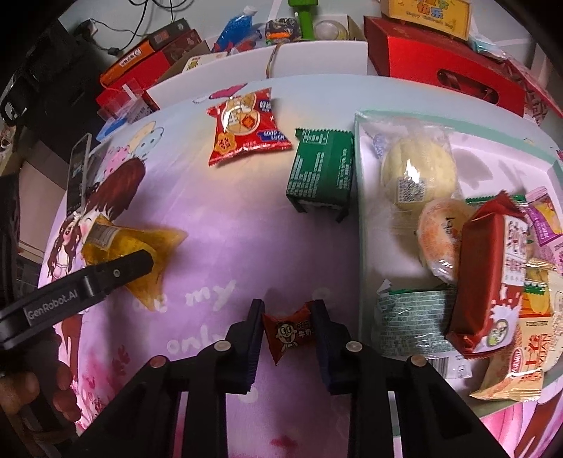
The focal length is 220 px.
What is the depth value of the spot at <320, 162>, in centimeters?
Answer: 14.3
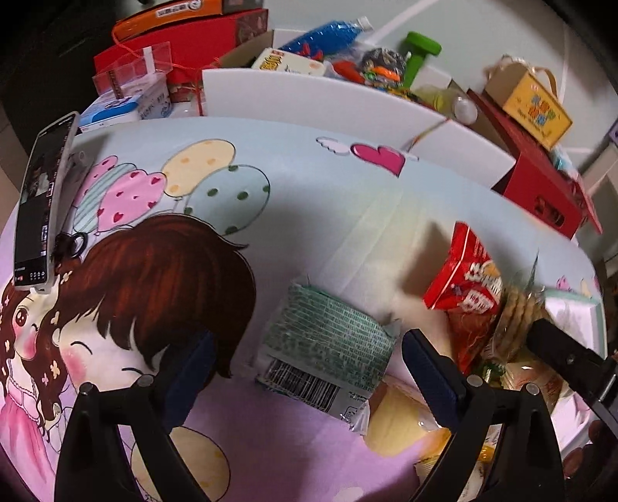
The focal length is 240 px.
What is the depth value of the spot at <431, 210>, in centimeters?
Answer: 18.0
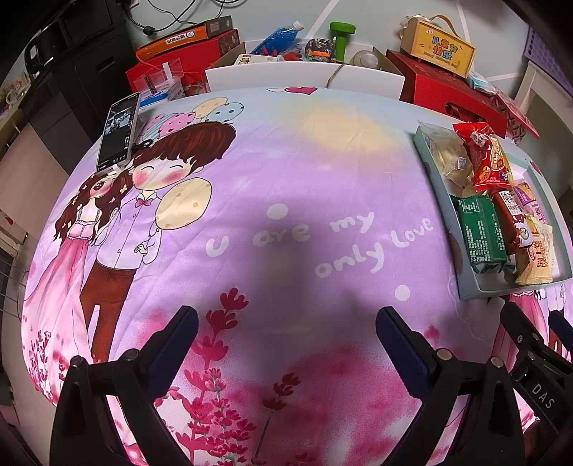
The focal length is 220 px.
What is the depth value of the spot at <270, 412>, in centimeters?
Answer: 12.7
